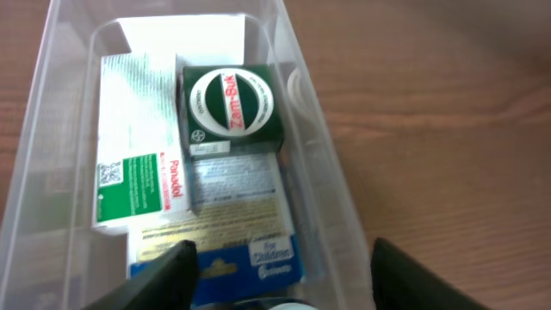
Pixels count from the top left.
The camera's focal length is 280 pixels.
Teleop here, how wide is the dark green box so I can set the jaws? A rough figure will do.
around 6 centimetres

What's the camera's distance to the dark green box? A rough figure will do.
around 18 centimetres

